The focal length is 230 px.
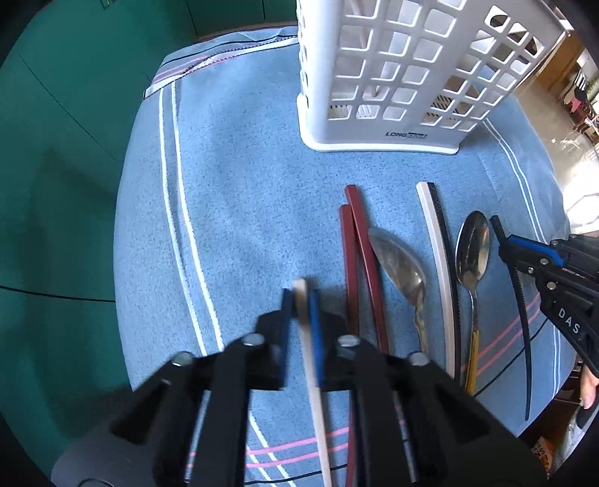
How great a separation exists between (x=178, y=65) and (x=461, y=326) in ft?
1.200

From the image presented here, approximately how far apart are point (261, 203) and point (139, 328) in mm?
124

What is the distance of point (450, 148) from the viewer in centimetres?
15.3

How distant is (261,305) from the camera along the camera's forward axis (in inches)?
5.08

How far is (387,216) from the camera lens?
0.473 feet

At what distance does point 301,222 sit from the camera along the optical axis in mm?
142

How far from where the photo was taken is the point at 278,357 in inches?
2.95

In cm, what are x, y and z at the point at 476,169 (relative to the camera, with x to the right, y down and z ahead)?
(15.8, -6.2, 15.6)

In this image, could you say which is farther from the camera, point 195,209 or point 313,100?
point 195,209

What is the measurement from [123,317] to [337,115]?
0.200m

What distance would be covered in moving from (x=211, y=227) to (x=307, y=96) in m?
0.099

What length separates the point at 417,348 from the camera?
4.84 inches

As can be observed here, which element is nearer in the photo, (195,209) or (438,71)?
(438,71)

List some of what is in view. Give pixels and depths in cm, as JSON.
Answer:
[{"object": "white lattice utensil holder", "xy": [393, 74], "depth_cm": 8.7}, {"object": "white chopstick", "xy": [316, 397], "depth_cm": 11.4}, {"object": "striped blue cloth", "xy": [231, 210], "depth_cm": 14.3}, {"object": "spoon", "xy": [400, 265], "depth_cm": 12.9}]

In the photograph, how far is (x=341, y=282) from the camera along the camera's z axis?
0.133m

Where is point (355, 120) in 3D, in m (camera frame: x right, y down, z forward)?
(0.034, -0.073, 0.126)

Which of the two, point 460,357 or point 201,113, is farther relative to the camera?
point 201,113

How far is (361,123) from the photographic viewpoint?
0.129 m
